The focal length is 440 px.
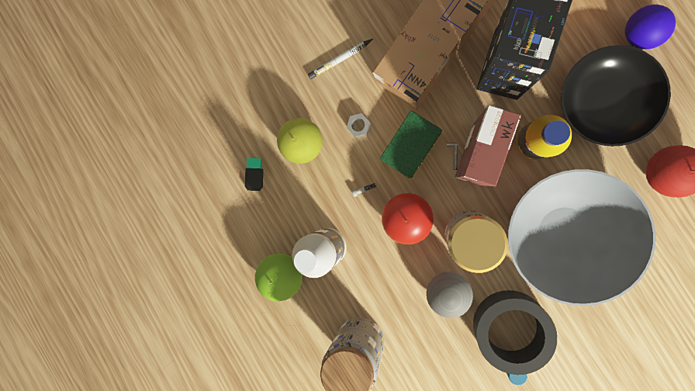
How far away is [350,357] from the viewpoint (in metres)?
0.574

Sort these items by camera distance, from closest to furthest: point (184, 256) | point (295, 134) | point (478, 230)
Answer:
point (478, 230)
point (295, 134)
point (184, 256)

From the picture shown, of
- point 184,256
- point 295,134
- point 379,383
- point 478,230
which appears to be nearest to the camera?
point 478,230

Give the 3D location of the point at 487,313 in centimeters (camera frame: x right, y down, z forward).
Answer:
(19.8, 16.6, 62.6)

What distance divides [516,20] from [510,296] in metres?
0.369

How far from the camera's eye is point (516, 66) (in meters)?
0.498

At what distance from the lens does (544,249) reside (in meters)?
0.651

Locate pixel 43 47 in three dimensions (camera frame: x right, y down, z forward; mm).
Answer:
(-545, -264, 793)

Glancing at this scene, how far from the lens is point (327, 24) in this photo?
70.1 centimetres

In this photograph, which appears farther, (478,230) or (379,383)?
(379,383)

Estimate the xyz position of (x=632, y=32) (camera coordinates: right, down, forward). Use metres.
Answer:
(0.380, -0.218, 0.591)

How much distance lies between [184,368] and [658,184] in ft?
2.560

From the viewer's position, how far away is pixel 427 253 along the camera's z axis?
686mm

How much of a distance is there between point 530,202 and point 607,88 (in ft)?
0.641

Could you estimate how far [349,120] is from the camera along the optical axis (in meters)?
0.683

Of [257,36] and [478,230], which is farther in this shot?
[257,36]

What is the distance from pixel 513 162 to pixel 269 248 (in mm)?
405

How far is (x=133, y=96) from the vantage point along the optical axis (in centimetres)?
76.5

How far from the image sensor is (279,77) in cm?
71.8

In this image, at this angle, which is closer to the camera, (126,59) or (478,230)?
(478,230)

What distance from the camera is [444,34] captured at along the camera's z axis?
60.4 cm

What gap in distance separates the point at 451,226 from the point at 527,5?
0.283 meters

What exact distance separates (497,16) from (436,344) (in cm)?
50.5
